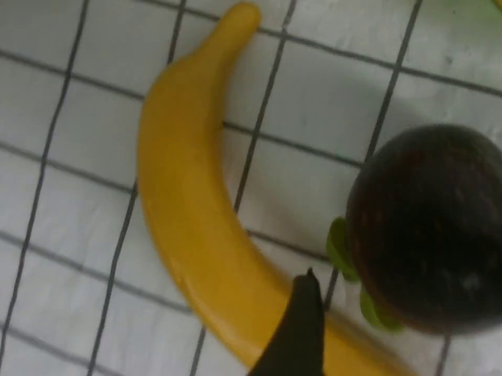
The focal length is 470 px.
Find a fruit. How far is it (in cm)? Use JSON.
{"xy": [449, 238], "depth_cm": 13.8}
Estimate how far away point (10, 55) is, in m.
0.235
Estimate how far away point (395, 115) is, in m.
0.195
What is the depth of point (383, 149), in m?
0.154
